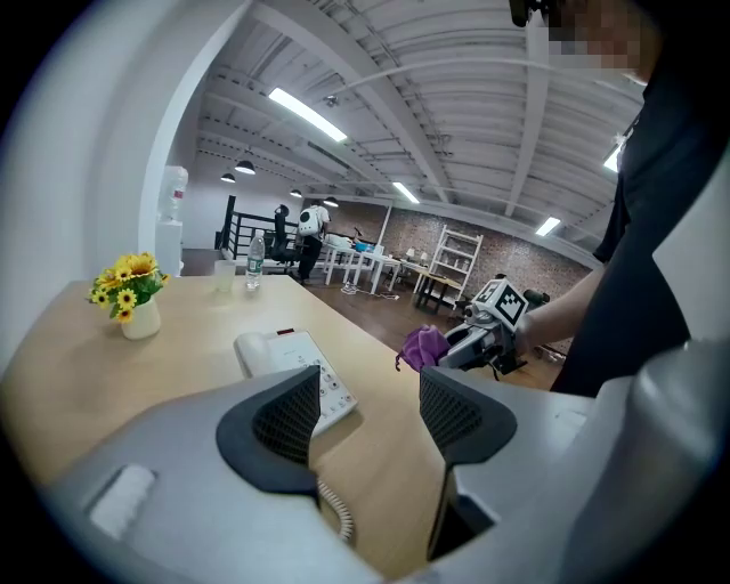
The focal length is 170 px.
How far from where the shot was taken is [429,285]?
13.534 ft

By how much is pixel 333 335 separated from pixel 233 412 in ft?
1.583

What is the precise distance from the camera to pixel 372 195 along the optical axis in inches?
213.12

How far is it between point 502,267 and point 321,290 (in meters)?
4.485

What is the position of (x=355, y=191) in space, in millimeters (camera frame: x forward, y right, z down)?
(5416, -387, -3396)

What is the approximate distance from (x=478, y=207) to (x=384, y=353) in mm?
5328

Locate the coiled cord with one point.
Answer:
(343,517)

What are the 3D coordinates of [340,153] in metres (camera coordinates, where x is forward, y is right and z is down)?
(3.269, -0.590, -3.091)

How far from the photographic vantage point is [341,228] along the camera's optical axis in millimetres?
5892

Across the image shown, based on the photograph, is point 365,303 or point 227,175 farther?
point 227,175

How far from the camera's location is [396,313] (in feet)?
10.056

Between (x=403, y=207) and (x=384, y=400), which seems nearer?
(x=384, y=400)

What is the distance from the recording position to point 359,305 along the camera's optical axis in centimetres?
295.6

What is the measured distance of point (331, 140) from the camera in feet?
9.528

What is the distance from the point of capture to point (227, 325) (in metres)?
0.381

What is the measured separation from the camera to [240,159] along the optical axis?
370.9cm

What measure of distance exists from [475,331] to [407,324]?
258.0 cm
